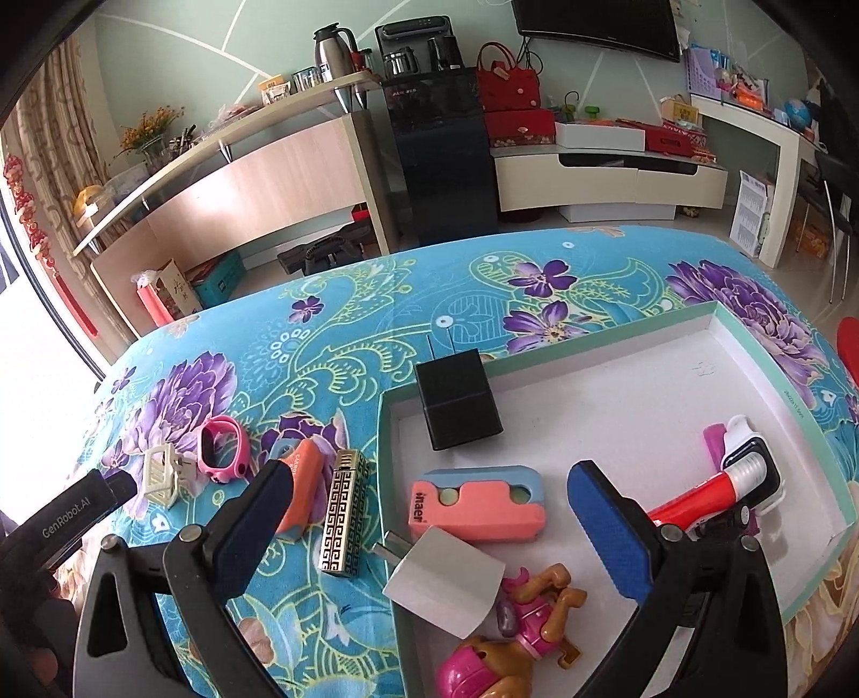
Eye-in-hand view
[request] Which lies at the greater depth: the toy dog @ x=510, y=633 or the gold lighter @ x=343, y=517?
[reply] The gold lighter is further.
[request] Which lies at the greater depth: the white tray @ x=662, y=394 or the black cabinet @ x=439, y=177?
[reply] The black cabinet is further.
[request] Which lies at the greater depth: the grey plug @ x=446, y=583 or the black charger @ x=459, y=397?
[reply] The black charger is further.
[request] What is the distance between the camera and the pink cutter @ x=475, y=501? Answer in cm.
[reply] I'd estimate 15.6 cm.
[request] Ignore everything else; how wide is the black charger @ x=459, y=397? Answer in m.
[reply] Roughly 0.039 m.
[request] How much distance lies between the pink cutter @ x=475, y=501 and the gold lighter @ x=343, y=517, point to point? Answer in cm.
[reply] Estimated: 7.4 cm.
